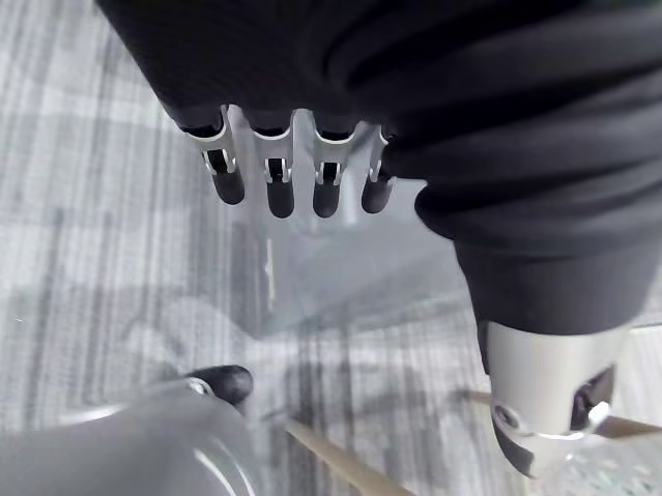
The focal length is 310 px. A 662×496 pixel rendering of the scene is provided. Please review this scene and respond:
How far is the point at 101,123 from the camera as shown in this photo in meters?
0.59

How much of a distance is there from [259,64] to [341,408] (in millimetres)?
600

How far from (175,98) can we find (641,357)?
1.23 m

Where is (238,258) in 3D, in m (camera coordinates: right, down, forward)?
(-0.175, 0.020, 0.596)

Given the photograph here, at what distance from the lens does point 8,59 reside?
578 millimetres

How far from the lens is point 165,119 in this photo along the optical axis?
0.64 meters

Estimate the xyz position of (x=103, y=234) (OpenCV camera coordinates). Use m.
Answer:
(-0.384, -0.022, 0.541)

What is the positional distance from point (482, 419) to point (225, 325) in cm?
55.6

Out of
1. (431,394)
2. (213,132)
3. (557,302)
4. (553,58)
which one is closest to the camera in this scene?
(553,58)

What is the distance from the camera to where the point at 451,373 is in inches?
25.58

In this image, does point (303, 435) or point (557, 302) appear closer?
point (557, 302)

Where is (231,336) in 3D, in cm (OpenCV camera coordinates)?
(-17.5, 15.5, 55.0)

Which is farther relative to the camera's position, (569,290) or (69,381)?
(69,381)

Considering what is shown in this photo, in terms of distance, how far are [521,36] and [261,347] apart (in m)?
0.58

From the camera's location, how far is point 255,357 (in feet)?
1.81

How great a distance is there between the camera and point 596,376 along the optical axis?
0.232 feet

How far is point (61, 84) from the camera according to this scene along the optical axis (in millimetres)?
594

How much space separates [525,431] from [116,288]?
1.945ft

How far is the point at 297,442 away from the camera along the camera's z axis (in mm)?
528

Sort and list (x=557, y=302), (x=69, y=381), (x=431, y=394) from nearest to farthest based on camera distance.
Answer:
1. (x=557, y=302)
2. (x=69, y=381)
3. (x=431, y=394)

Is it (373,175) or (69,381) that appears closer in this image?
(373,175)

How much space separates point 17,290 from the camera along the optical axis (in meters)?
0.48

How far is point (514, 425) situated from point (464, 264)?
72 millimetres
